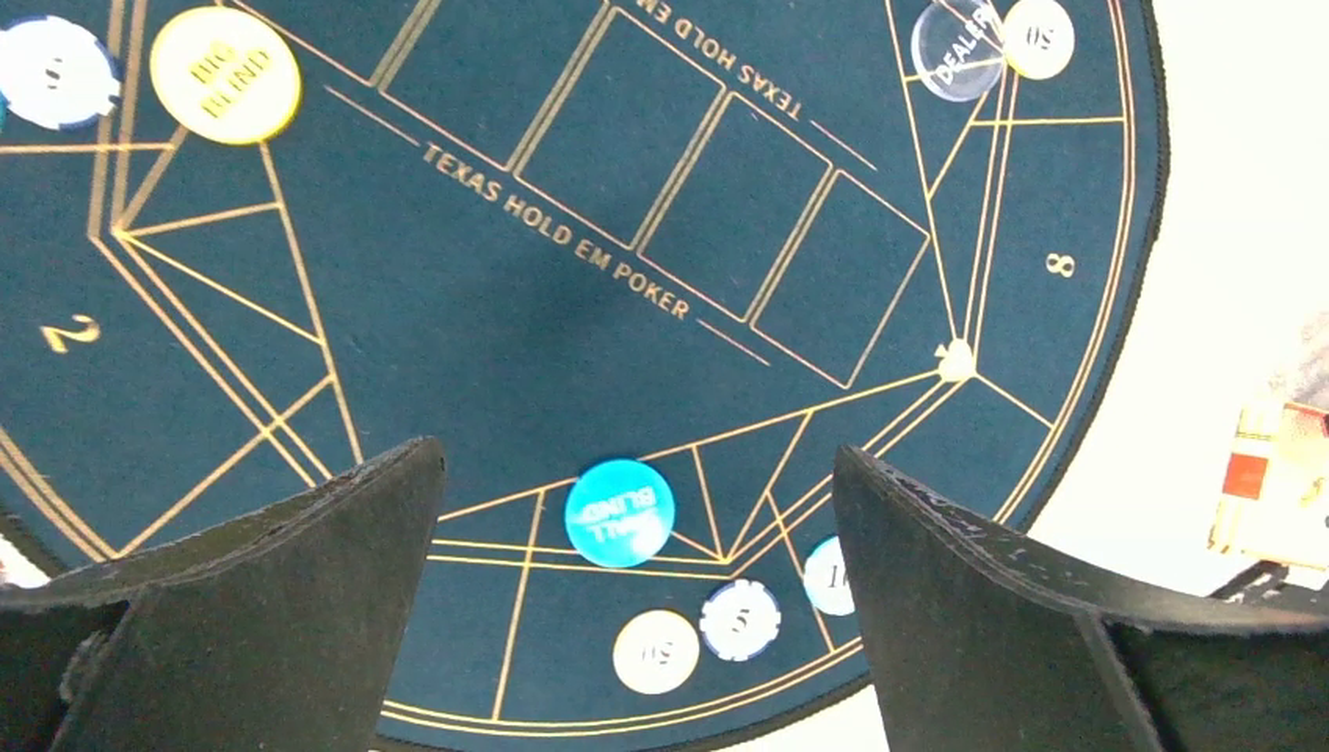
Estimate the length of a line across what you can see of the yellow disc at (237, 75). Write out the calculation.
True size ≈ 5.5 cm
Endpoints: (151, 75), (301, 75)
Apparent size = 301 - 151 = 150 px
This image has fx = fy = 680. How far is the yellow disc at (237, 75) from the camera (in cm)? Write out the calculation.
Depth = focal length · true size / apparent size = 680 · 5.5 / 150 = 24.9 cm
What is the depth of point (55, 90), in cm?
25.2
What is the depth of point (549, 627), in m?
0.310
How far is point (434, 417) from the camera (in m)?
0.292
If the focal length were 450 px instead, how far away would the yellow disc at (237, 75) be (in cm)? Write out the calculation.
Depth = focal length · true size / apparent size = 450 · 5.5 / 150 = 16.5 cm
